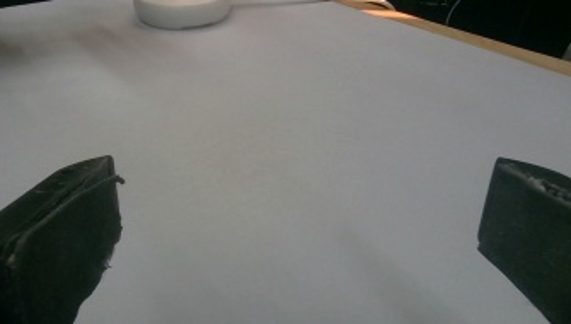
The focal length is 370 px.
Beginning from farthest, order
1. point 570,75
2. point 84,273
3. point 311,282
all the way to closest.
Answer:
1. point 570,75
2. point 311,282
3. point 84,273

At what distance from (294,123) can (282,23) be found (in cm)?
22.0

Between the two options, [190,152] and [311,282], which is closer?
[311,282]

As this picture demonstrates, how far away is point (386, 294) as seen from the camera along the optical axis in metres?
0.178

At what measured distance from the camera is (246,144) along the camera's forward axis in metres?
0.260

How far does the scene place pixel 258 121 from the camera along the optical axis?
0.927ft

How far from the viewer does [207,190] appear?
0.223 metres

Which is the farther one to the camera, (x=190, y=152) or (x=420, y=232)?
(x=190, y=152)

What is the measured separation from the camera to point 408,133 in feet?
0.922

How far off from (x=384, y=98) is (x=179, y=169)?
0.183 metres

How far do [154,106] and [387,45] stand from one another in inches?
10.29

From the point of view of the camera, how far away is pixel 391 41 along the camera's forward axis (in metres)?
0.419

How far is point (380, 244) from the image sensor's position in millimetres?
200

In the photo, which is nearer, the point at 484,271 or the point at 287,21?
the point at 484,271

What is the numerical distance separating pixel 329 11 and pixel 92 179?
0.482m

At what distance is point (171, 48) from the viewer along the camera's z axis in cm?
38.0

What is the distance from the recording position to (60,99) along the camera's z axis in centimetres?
29.1

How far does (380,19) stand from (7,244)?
0.493 m

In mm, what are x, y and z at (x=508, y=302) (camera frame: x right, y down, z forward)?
(103, 65, 180)

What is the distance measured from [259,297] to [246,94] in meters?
0.187

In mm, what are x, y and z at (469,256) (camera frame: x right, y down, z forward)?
(94, 48, 198)

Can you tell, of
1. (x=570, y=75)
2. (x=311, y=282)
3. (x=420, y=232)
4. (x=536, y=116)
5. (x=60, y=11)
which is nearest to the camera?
(x=311, y=282)

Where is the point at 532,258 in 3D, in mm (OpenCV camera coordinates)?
(50, 19, 78)
